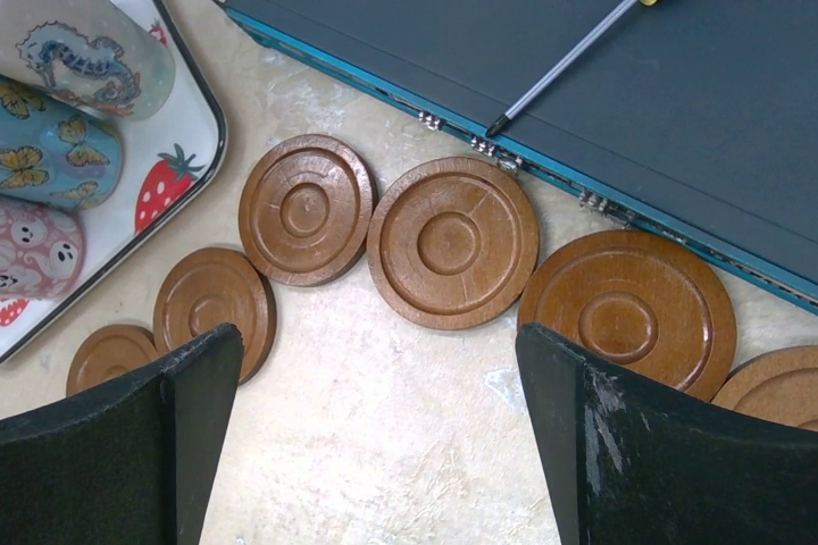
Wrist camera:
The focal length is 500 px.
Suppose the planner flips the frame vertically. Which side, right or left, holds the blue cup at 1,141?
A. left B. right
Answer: A
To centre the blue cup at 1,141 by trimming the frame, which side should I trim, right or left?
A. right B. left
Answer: A
